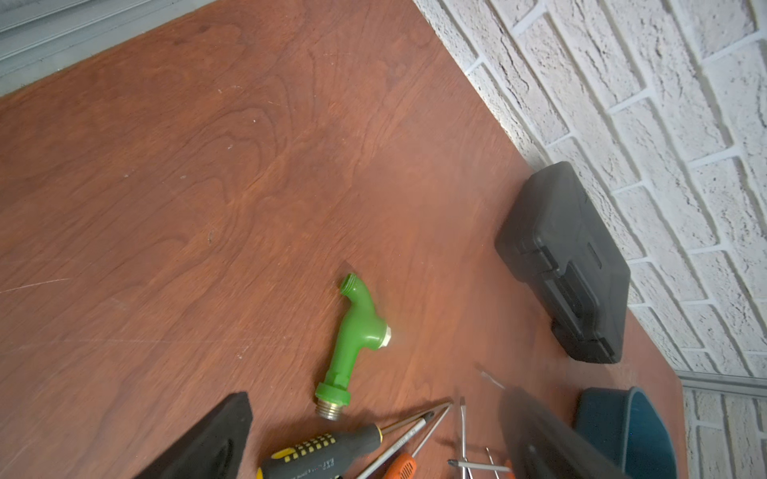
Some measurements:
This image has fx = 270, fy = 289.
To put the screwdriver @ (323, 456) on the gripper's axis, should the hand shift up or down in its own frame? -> Move the gripper down.
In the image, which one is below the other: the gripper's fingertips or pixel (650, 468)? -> In the image, pixel (650, 468) is below the gripper's fingertips.
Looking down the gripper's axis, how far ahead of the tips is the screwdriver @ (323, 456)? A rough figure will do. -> Approx. 2 in.
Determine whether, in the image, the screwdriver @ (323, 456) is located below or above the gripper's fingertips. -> In the image, the screwdriver @ (323, 456) is below the gripper's fingertips.
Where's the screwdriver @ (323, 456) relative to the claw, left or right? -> My answer: left.
